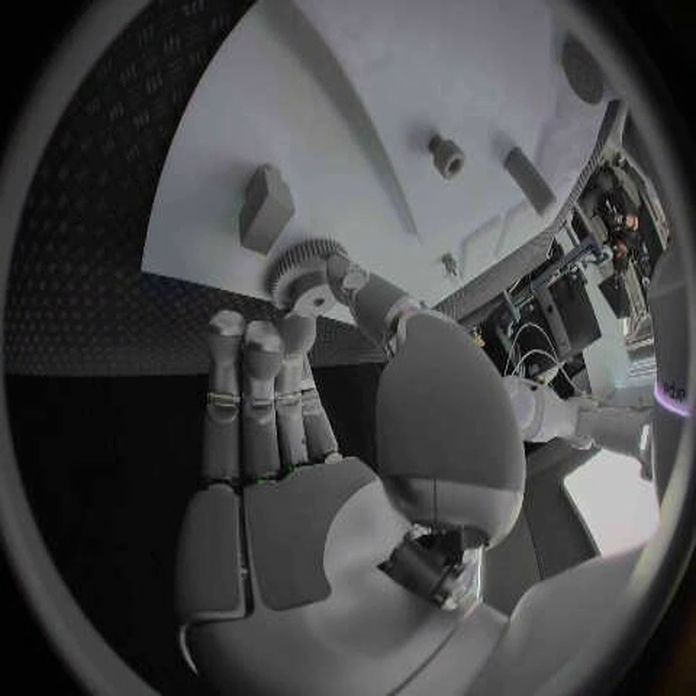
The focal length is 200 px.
Question: Along the viewing direction, how far away is the spot at [283, 150]? Answer in a sentence.
Answer: Along the camera's viewing axis, the spot at [283, 150] is 6.2 centimeters out.

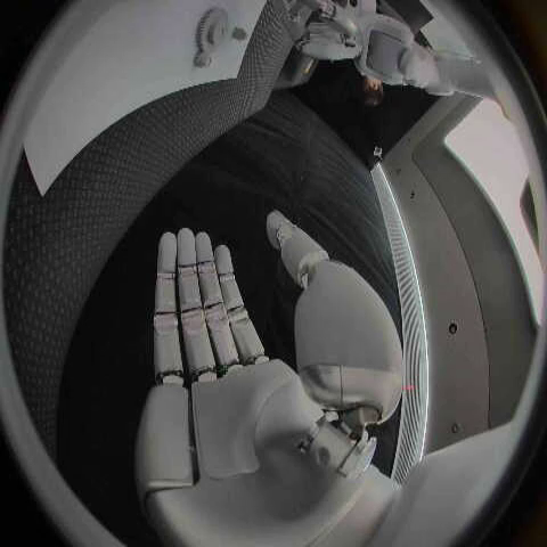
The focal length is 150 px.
Question: Along the viewing direction, how far away is the spot at [147, 166]? Answer in a sentence.
Answer: Along the camera's viewing axis, the spot at [147, 166] is 16.9 centimeters out.

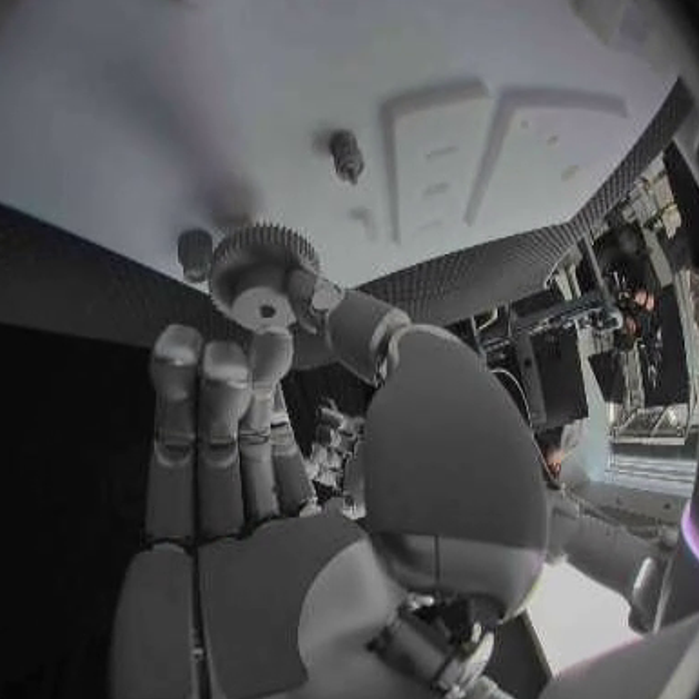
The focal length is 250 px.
Question: Along the viewing direction, how far away is the spot at [385, 164]? Answer in a sentence.
Answer: Along the camera's viewing axis, the spot at [385, 164] is 12.2 centimeters out.

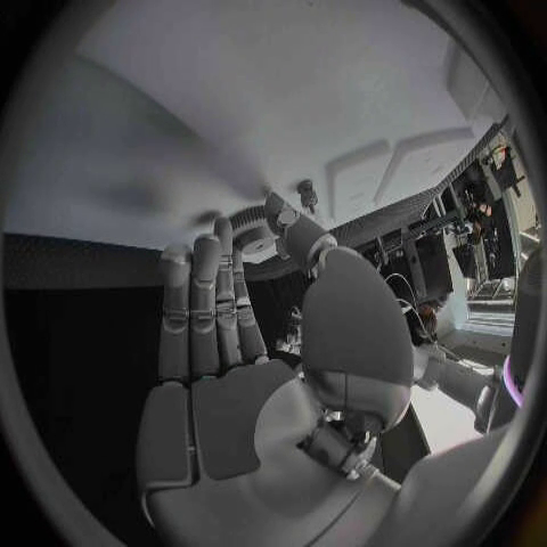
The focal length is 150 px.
Question: Along the viewing direction, how far away is the spot at [255, 185]? Answer in a sentence.
Answer: Along the camera's viewing axis, the spot at [255, 185] is 10.0 centimeters out.

